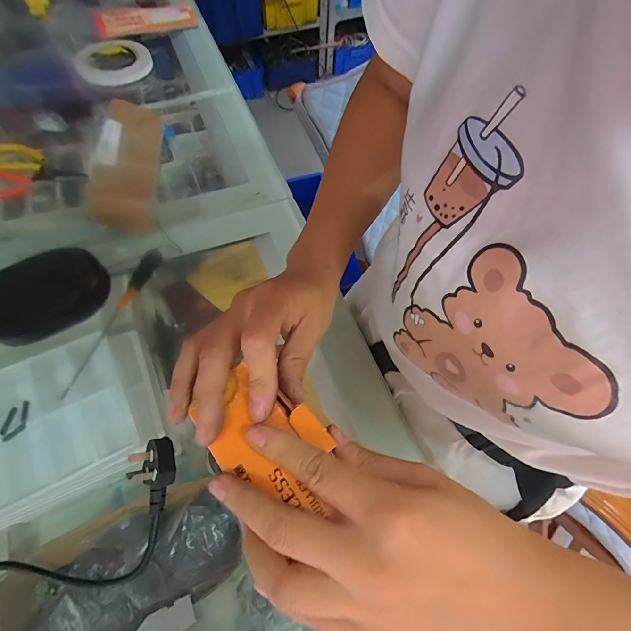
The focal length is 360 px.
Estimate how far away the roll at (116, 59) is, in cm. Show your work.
Edge pixels: (74, 68), (151, 55)
Physical size ≈ 13.0 cm
Apparent size = √((151 − 74)² + (68 − 55)²) = 78 px
Distance = focal length × physical size / apparent size = 360 × 13.0 / 78 = 60.0 cm
